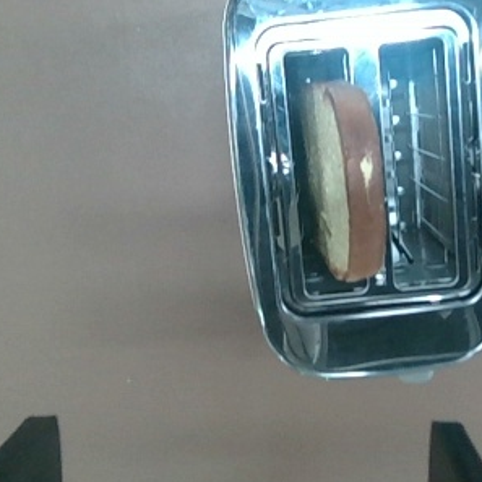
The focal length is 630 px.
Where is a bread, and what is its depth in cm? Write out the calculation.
Location: (341, 135)
Edge pixels: (335, 82), (358, 279)
Size in pixels = sqrt((358 - 335)**2 + (279 - 82)**2) = 198 px
Real size ~ 10.1 cm
Distance = focal length * real size / size in pixels = 630 * 10.1 / 198 = 32.1 cm
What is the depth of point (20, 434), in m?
0.14
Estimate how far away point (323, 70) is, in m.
0.36
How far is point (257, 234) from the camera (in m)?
0.36
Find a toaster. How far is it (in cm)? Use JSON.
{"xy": [388, 13], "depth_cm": 33.8}
